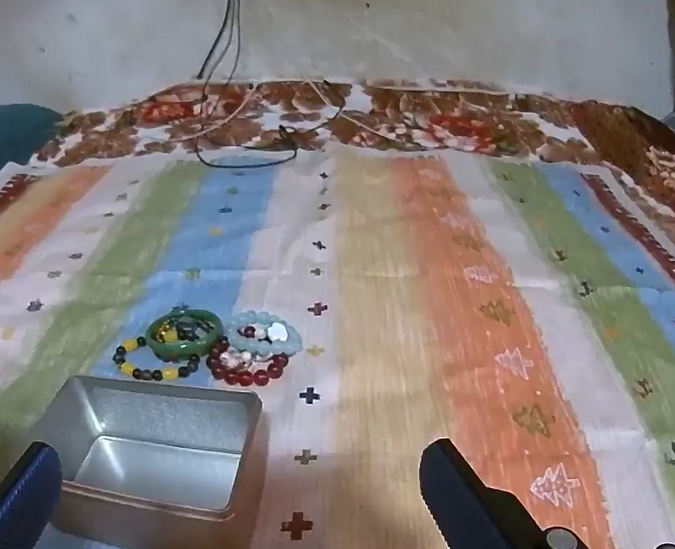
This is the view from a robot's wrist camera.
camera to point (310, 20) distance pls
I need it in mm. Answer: about 963 mm
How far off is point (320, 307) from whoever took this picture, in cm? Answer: about 44.6 cm
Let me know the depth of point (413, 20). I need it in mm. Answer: about 957 mm
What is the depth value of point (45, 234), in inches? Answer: about 23.1 in
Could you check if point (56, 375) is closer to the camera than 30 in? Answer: yep
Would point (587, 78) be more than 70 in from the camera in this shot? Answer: nope
